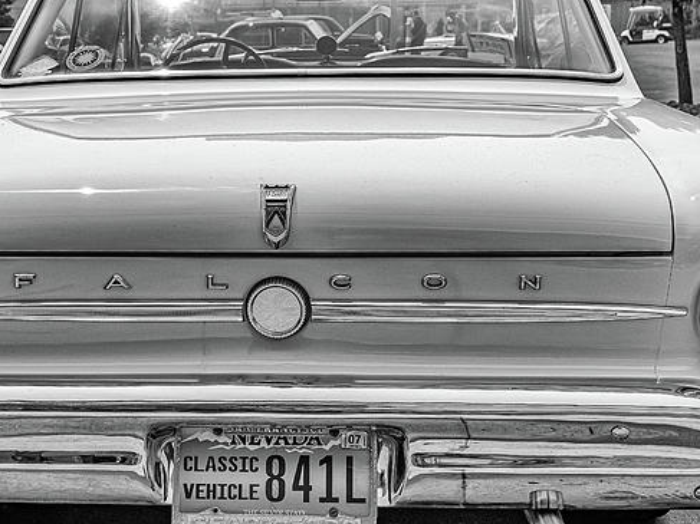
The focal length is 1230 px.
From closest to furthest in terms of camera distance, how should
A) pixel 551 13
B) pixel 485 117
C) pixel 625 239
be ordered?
1. pixel 625 239
2. pixel 485 117
3. pixel 551 13

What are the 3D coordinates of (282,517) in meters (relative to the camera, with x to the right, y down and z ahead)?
(-0.14, 0.54, 2.60)

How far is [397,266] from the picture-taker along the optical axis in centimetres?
250

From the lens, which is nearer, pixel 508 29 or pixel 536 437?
pixel 536 437

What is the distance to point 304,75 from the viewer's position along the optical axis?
365cm

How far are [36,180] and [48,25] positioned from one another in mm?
1506

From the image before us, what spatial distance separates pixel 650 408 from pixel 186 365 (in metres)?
0.94

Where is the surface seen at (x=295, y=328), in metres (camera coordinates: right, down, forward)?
(-0.11, 0.13, 2.51)

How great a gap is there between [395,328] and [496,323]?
0.21m

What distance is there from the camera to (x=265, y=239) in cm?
246

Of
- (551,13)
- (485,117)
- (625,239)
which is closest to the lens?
(625,239)

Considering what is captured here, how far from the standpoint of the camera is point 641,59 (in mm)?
36040

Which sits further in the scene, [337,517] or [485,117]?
[485,117]

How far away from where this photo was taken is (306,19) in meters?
4.17

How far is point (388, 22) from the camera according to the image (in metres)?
4.06

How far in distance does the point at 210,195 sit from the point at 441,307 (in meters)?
0.52

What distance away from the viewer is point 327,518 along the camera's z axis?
2596mm

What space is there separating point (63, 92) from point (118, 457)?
58.8 inches

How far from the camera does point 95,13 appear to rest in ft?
13.3

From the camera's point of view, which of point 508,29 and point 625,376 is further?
point 508,29

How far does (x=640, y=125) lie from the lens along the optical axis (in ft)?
10.2

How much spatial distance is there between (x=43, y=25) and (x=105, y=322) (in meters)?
1.73

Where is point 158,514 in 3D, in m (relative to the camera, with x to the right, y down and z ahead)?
(-0.60, 0.79, 3.82)
